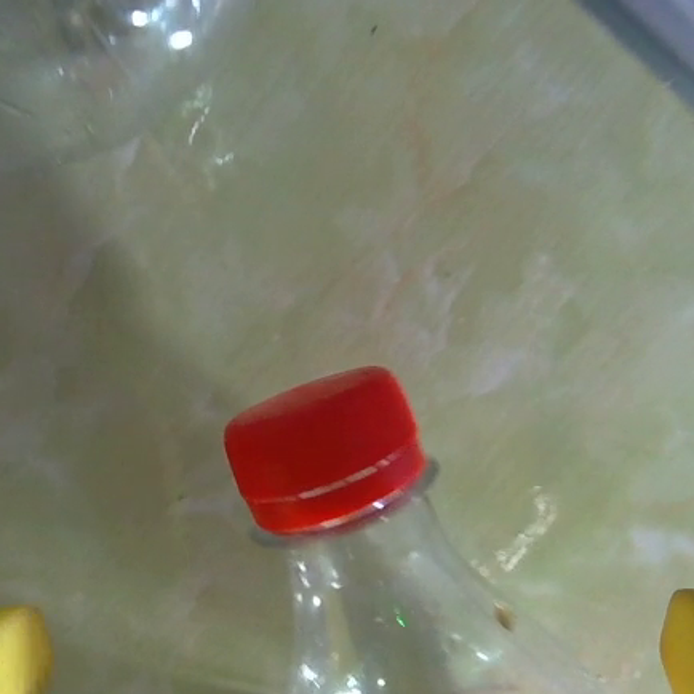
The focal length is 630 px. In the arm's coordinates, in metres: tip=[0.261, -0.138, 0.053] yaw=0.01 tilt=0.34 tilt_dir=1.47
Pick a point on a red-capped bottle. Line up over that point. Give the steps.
Red-capped bottle: at (419, 672)
Where the gripper would land: (346, 539)
Error right in the picture ~ 0.014 m
Error up in the picture ~ -0.025 m
Picture right, in the arm's axes = (cos(yaw), sin(yaw)) = (cos(0.01), sin(0.01)) = (1.000, 0.010)
Picture up, in the arm's axes = (-sin(yaw), cos(yaw)) = (-0.010, 1.000)
Move = error right * picture right + error up * picture up = 0.014 * (1.000, 0.010) + (-0.025) * (-0.010, 1.000) = (0.014, -0.025) m
Goal = tip + move = (0.261, -0.138) + (0.014, -0.025) = (0.275, -0.163) m
Distance to move = sqrt(0.014**2 + (-0.025)**2) = 0.029 m
Lined up before the move (within 0.02 m)? 0.029 >= 0.02, so no
